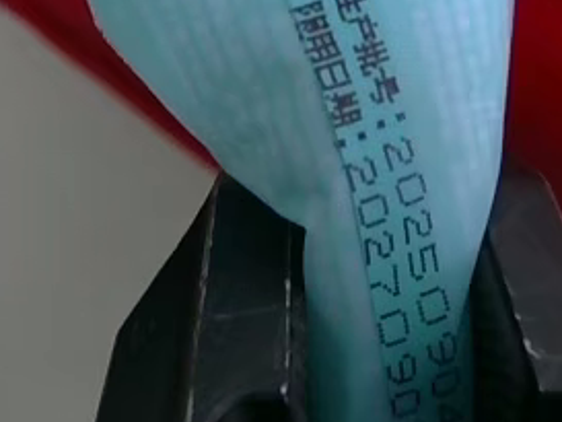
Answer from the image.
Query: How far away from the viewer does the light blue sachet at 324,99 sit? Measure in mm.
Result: Roughly 61 mm.
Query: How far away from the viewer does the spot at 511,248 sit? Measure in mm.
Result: Roughly 65 mm.
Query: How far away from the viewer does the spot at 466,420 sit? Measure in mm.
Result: Roughly 70 mm.
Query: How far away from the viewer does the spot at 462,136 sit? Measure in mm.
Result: Roughly 63 mm.
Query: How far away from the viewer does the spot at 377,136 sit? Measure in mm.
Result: Roughly 62 mm.
